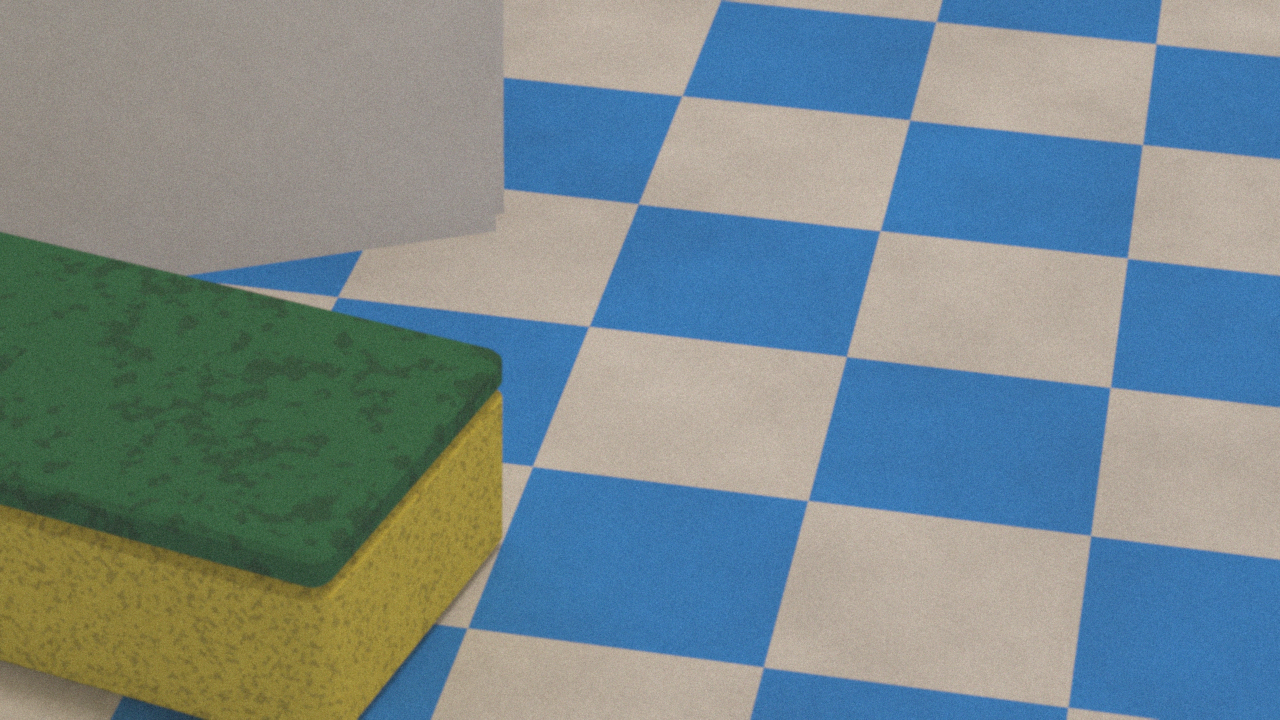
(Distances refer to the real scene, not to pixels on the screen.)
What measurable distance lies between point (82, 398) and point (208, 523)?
0.135 ft

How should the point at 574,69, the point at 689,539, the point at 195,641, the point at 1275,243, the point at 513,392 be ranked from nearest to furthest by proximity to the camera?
the point at 195,641 → the point at 689,539 → the point at 513,392 → the point at 1275,243 → the point at 574,69

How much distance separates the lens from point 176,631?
49.2cm

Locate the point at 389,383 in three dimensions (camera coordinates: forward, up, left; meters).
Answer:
(0.515, -0.004, 0.040)

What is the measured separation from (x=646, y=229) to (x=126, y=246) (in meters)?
0.10

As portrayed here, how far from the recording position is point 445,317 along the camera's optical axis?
60.5cm

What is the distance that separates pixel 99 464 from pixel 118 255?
0.12 meters

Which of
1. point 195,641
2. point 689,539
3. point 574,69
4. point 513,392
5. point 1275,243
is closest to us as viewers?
point 195,641

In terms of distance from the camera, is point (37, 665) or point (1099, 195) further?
point (1099, 195)

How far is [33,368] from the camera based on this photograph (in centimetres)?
51.7

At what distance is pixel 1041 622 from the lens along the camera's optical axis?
0.53 metres

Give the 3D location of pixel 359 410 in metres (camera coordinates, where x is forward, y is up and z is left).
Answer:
(0.508, -0.008, 0.044)

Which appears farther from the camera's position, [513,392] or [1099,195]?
[1099,195]

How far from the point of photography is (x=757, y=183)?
0.65 meters

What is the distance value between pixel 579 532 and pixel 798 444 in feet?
0.15

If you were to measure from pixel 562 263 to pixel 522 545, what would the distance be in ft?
0.31

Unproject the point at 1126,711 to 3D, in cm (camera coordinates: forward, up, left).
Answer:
(50.8, -5.5, -7.6)

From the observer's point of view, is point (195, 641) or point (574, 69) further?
point (574, 69)

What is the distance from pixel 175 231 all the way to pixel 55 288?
74 mm

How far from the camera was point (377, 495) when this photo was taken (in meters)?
0.49

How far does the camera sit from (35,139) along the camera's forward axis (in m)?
0.59

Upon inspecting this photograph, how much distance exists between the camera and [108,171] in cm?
60.0

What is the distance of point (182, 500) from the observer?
486mm
